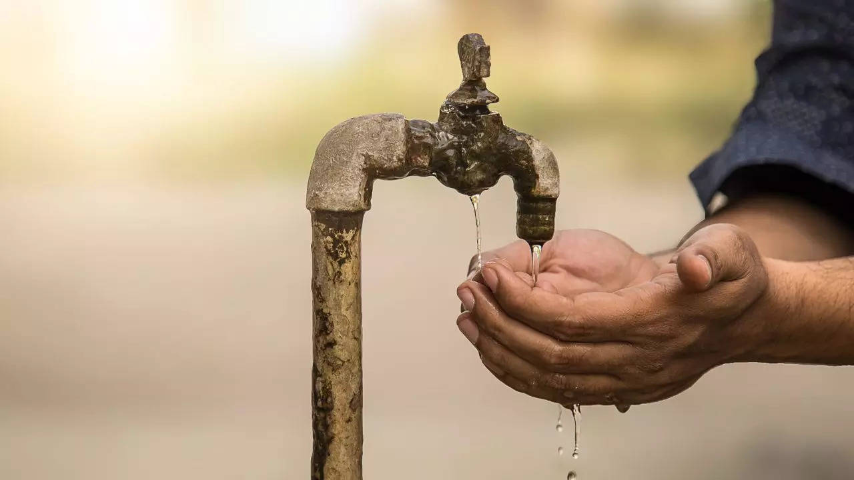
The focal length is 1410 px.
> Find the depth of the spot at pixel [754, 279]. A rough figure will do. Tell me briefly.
Measured from the camera, the spot at pixel [754, 279] is 31 inches away.
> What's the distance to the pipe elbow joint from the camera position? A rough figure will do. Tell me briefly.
The distance between the lens and the pipe elbow joint is 29 inches.
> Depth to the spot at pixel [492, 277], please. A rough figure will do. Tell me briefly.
In this image, the depth of the spot at pixel [492, 277] is roughly 31 inches.
